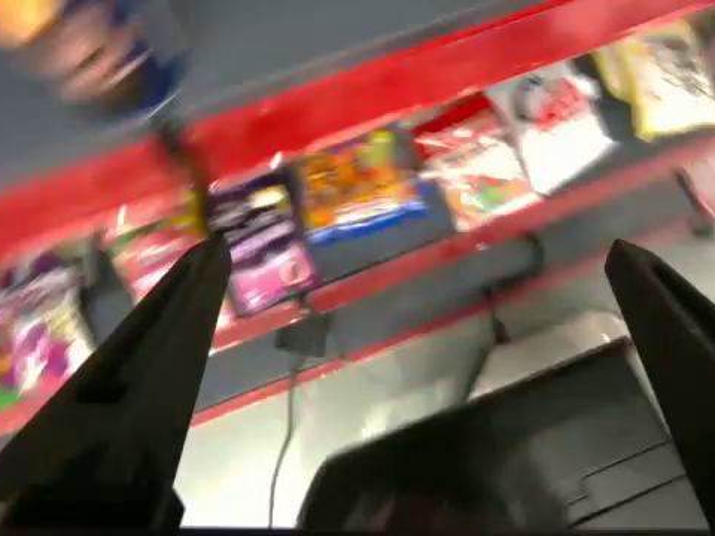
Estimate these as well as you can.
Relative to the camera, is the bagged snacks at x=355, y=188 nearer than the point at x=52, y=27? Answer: no
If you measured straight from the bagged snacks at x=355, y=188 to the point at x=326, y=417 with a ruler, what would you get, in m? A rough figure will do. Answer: I get 0.64 m.
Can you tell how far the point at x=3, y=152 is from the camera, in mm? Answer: Maybe 277 mm.
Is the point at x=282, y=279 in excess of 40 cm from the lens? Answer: yes
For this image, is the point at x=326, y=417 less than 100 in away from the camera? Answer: yes
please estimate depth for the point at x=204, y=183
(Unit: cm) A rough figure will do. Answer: It's 30 cm away.
